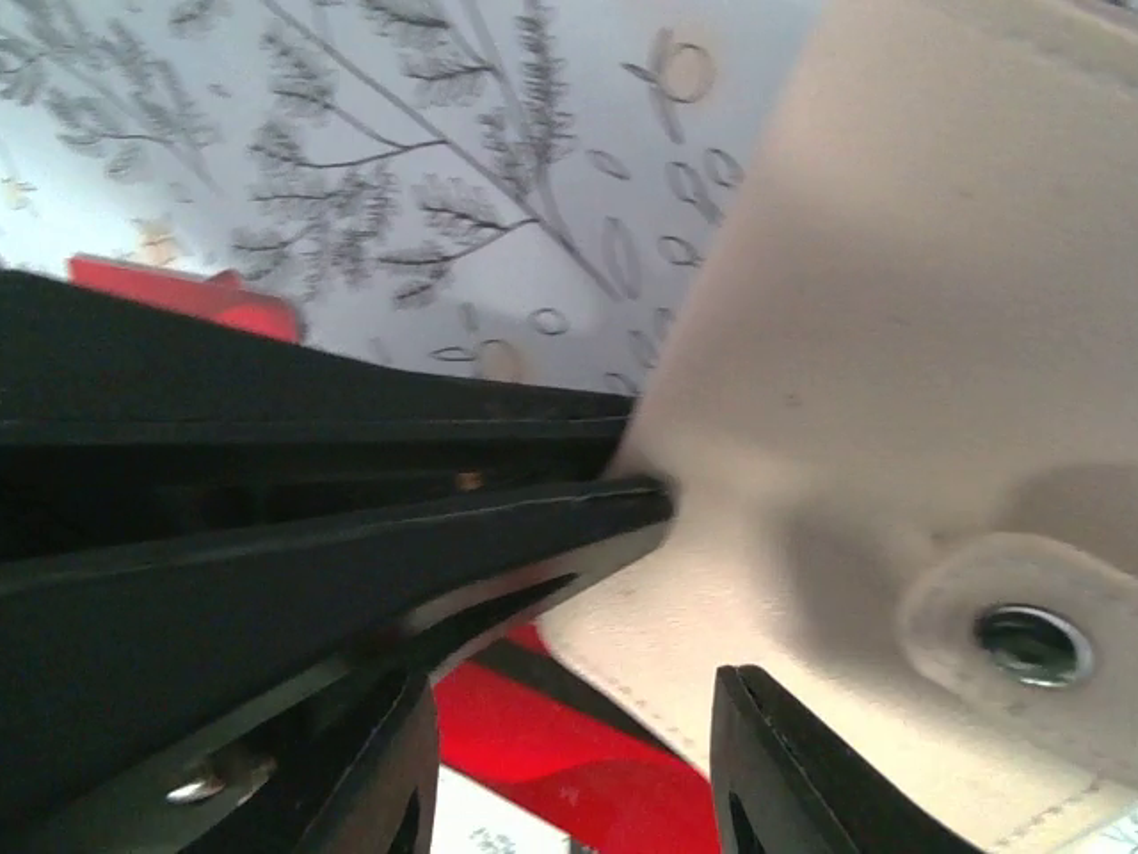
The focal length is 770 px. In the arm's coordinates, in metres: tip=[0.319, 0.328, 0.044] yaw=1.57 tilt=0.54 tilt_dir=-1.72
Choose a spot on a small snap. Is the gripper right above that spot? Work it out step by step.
Small snap: at (1039, 650)
Where the gripper would land: (659, 619)
Error right in the picture: about 0.047 m
Error up in the picture: about 0.015 m, ignoring height (the point only appears below the landing spot because of the viewpoint)
Picture right, in the arm's axes = (cos(yaw), sin(yaw)) = (cos(1.57), sin(1.57)) = (0.001, 1.000)
Picture up, in the arm's axes = (-sin(yaw), cos(yaw)) = (-1.000, 0.001)
Move = error right * picture right + error up * picture up = 0.047 * (0.001, 1.000) + 0.015 * (-1.000, 0.001) = (-0.015, 0.047) m
Target = tip + move = (0.319, 0.328) + (-0.015, 0.047) = (0.304, 0.375) m
Length of the move = sqrt((-0.015)^2 + 0.047^2) = 0.049 m
Lined up (within 0.02 m)? 0.049 >= 0.02, so no
